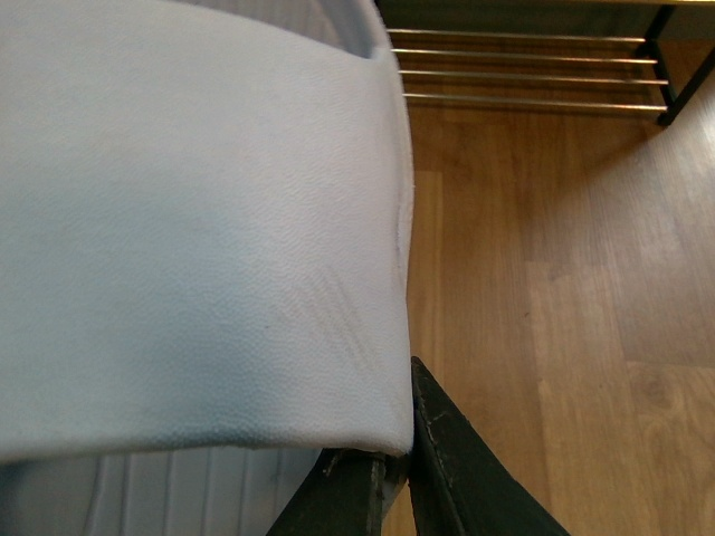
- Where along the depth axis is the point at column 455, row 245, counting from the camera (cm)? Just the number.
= 60.2
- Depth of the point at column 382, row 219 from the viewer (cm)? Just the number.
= 8.0
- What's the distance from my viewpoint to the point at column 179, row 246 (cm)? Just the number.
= 6.2
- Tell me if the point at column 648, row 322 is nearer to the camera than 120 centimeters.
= yep
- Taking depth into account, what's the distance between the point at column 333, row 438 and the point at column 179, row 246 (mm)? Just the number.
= 35
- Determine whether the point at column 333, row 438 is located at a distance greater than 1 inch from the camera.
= yep
